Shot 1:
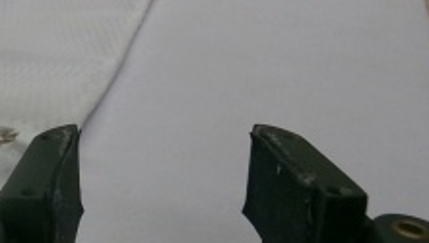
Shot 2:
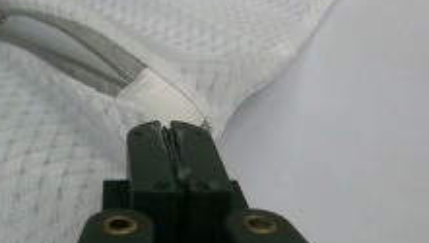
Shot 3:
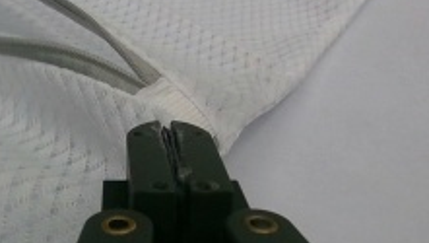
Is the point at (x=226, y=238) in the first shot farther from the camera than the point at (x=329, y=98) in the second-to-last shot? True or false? False.
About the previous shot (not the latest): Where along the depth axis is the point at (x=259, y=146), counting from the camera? About 193 millimetres.
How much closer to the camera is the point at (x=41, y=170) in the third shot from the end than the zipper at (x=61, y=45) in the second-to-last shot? 98 millimetres.
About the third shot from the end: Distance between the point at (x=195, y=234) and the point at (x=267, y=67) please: About 142 millimetres.
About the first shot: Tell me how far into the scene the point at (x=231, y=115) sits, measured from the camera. About 251 millimetres.
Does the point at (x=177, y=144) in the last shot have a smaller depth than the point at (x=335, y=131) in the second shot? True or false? True.
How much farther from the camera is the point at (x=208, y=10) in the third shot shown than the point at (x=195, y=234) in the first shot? 73 millimetres.
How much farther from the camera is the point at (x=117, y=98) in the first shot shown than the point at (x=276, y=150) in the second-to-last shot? 71 millimetres.
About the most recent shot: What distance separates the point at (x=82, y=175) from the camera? About 141 millimetres.
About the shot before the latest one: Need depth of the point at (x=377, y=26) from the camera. About 312 millimetres.
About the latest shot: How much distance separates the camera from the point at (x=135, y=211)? About 74 millimetres.
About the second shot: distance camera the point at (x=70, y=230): About 117 millimetres.
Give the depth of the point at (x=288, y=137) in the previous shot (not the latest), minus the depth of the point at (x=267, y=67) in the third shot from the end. -87 millimetres.
